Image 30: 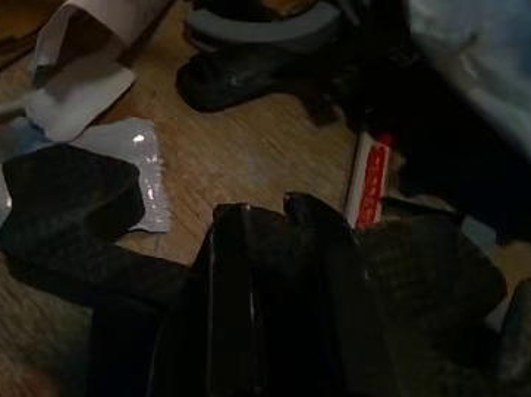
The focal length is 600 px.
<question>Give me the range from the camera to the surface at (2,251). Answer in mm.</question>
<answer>Approximately 117 millimeters.</answer>
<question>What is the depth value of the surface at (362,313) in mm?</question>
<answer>That's 76 millimeters.</answer>
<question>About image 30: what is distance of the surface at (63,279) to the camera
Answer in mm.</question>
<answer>Maybe 114 millimeters.</answer>
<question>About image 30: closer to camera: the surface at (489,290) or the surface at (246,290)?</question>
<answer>I'd say the surface at (246,290).</answer>
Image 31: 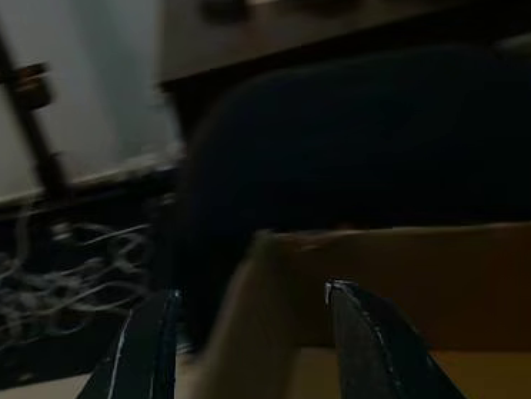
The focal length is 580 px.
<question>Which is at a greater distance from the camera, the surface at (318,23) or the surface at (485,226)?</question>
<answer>The surface at (318,23) is the farther one.</answer>
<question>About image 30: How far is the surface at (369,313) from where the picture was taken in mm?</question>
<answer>76 millimeters.</answer>
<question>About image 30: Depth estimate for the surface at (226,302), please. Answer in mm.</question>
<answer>Around 75 millimeters.</answer>
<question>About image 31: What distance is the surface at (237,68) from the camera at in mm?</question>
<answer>That's 831 millimeters.</answer>
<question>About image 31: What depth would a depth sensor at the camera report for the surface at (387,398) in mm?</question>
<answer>Around 79 millimeters.</answer>
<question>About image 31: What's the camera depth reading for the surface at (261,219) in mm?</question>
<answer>It's roughly 642 millimeters from the lens.</answer>
